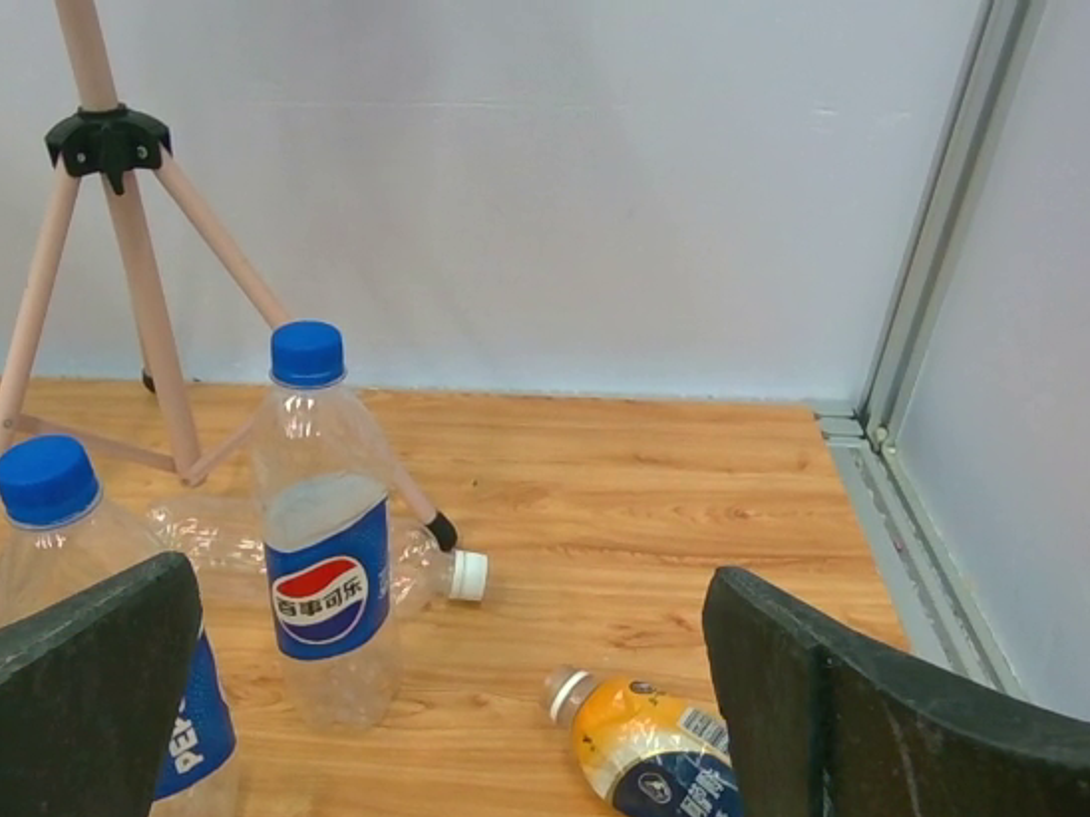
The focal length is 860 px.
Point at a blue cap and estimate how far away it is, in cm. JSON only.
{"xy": [46, 478], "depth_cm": 27.8}
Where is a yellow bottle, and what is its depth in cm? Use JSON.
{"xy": [649, 740], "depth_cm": 40.0}
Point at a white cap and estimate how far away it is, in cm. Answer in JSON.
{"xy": [468, 581], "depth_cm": 53.2}
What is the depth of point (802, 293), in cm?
71.9
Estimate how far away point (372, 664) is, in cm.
45.2
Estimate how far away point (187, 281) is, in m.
0.744
